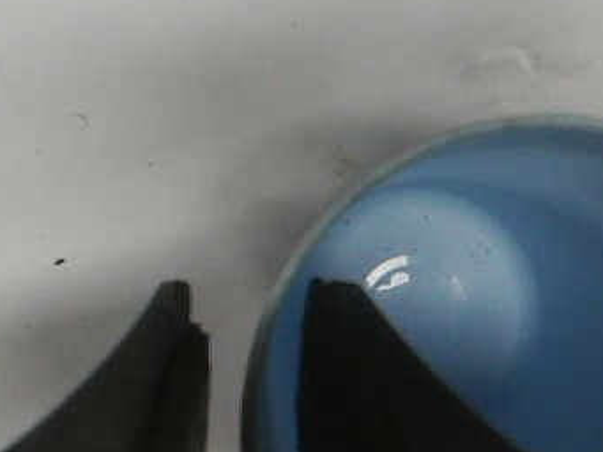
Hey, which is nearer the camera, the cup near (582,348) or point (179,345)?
Point (179,345), I think.
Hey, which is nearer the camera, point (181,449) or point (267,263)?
Point (181,449), I think.
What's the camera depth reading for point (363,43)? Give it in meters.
It's roughly 0.186 metres from the lens.
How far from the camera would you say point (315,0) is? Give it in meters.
Looks like 0.185 metres.
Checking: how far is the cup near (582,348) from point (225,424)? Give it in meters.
I'd say 0.075 metres.
